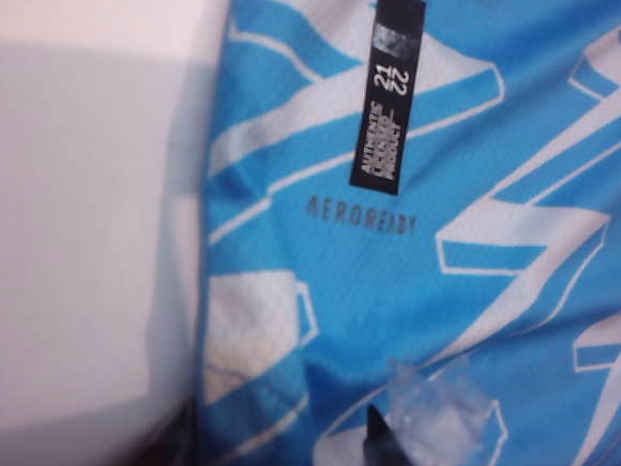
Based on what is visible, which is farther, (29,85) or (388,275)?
(388,275)

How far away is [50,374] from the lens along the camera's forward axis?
3.53 inches

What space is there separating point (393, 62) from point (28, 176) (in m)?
0.079

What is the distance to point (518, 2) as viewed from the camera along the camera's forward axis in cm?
13.1

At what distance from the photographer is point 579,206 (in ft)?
0.484

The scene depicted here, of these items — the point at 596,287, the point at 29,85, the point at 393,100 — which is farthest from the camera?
the point at 596,287

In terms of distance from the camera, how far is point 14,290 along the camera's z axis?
0.284 feet

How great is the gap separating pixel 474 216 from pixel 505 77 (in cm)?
4.0

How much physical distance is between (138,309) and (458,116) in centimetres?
8.9

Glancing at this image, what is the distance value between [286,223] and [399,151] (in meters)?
0.034

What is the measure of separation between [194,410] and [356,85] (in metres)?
0.076

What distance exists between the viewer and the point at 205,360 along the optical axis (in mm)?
96

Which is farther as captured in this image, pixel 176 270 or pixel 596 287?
pixel 596 287

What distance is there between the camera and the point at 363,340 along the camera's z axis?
0.112 meters

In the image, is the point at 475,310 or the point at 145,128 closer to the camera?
the point at 145,128

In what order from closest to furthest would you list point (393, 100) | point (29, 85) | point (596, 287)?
point (29, 85)
point (393, 100)
point (596, 287)

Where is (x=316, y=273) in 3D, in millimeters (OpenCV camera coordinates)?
(1, 9, 106)

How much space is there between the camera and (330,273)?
0.352 ft

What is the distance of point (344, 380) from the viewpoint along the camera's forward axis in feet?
0.362

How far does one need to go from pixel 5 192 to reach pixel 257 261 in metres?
0.045

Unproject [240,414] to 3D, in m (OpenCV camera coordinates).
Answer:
(-0.013, 0.035, 0.095)

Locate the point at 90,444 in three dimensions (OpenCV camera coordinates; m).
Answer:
(-0.041, 0.040, 0.093)

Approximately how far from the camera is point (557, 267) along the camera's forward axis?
5.66 inches
